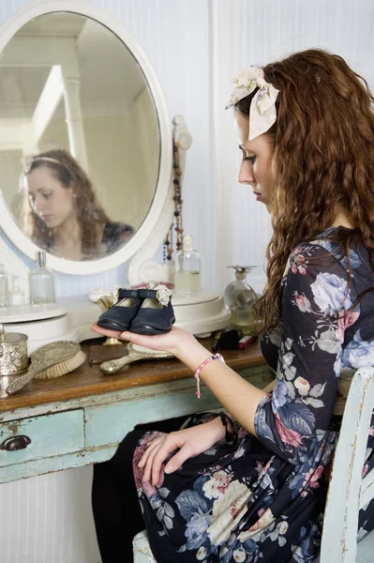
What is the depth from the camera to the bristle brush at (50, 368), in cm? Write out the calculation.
Edges: (5, 388), (85, 358)
True size across the view ≈ 19.2 cm
Size in the image = √((85 - 5)² + (388 - 358)²) = 85 px
Focal length ≈ 580 px
Distance = focal length · true size / size in the image = 580 · 19.2 / 85 = 131.0 cm
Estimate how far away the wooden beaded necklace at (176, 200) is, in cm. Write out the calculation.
Edges: (177, 142), (167, 260)
True size across the view ≈ 36.5 cm
Size in the image = √((177 - 167)² + (260 - 142)²) = 118 px
Distance = focal length · true size / size in the image = 580 · 36.5 / 118 = 179.4 cm
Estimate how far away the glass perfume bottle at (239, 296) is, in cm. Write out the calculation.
Edges: (241, 265), (241, 333)
True size across the view ≈ 19.7 cm
Size in the image = 333 - 265 = 68 px
Distance = focal length · true size / size in the image = 580 · 19.7 / 68 = 168.0 cm
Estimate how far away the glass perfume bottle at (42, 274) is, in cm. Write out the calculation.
Edges: (40, 250), (43, 304)
True size across the view ≈ 14.6 cm
Size in the image = √((43 - 40)² + (304 - 250)²) = 54 px
Distance = focal length · true size / size in the image = 580 · 14.6 / 54 = 156.8 cm
